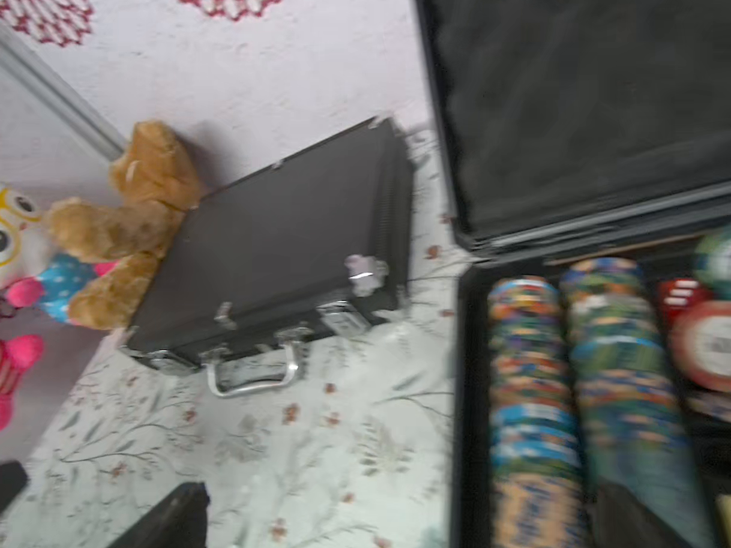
Question: Along the gripper's forward direction, how far do the fingertips have left to the curved silver handle (m)? Answer in JSON.
Answer: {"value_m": 0.227}

Question: Along the gripper's forward direction, how far do the fingertips have left to the slim black case at (259, 278) (m)? Answer in JSON.
Answer: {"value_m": 0.255}

Question: Along the gripper's forward direction, how far do the fingertips have left to the silver latch at (339, 313) (m)? Answer in JSON.
Answer: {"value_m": 0.208}

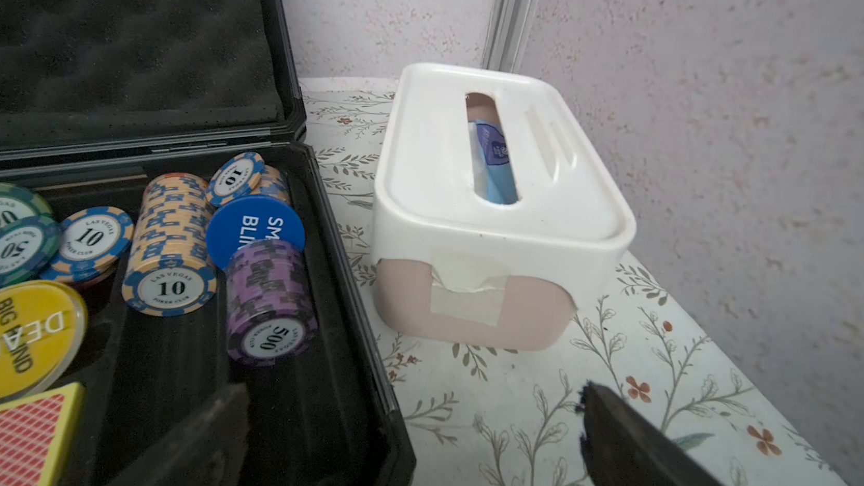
Question: Along the gripper's forward direction, how far do the fingertips have left to the yellow dealer button (m)? Answer in JSON.
Answer: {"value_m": 0.043}

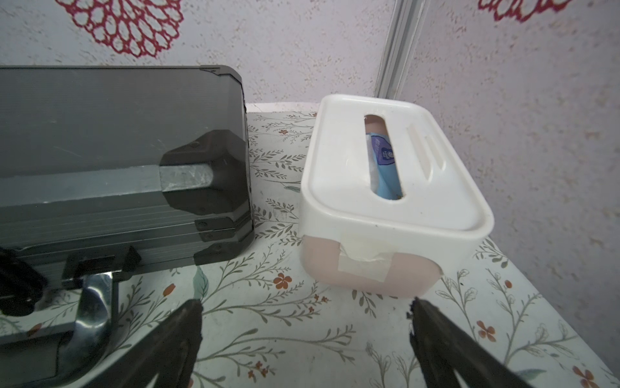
Question: Along the gripper's forward direction, how far do the fingertips have left to the blue packet (m)? Answer in JSON.
Answer: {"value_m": 0.152}

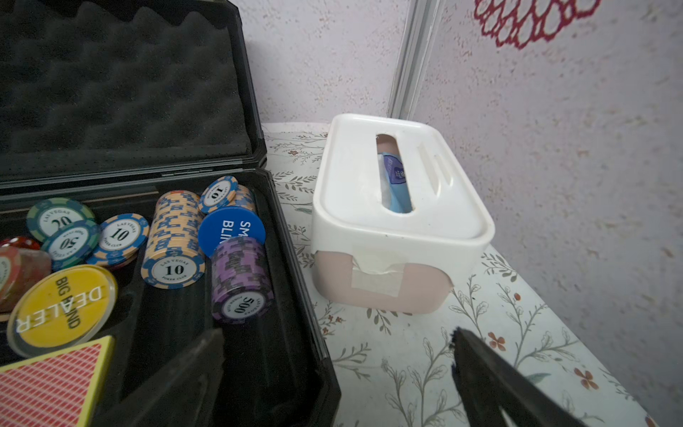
Question: Along the gripper's forward direction, how far do the fingertips have left to the yellow dealer button (m)? Answer in JSON.
Answer: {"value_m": 0.041}

